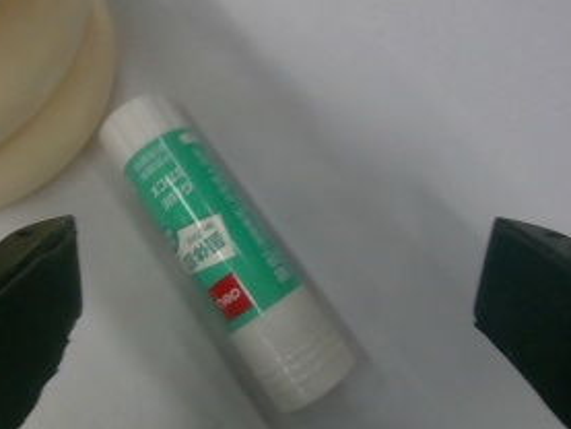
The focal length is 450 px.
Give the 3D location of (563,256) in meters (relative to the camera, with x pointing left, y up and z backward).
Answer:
(-0.044, -0.007, -0.078)

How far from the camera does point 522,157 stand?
0.545 feet

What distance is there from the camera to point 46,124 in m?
0.111

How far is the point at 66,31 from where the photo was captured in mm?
96

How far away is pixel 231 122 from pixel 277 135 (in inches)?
0.63

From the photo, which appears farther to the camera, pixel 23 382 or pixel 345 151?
pixel 345 151

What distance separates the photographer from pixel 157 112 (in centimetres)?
12.5

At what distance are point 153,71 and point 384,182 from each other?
88 millimetres

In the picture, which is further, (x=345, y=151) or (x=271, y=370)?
(x=345, y=151)

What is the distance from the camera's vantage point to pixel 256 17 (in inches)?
6.40

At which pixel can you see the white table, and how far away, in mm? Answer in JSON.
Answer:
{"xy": [438, 91], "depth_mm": 167}

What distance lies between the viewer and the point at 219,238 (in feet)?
0.388

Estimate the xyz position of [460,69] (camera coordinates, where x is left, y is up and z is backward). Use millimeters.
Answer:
(-63, 53, -171)

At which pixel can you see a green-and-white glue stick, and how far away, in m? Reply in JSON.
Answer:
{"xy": [229, 248], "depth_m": 0.118}

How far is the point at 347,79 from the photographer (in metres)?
0.163

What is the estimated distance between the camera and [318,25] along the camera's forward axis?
0.166 m

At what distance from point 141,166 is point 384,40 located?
4.02 inches

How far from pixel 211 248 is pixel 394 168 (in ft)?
0.240

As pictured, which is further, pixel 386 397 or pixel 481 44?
pixel 481 44
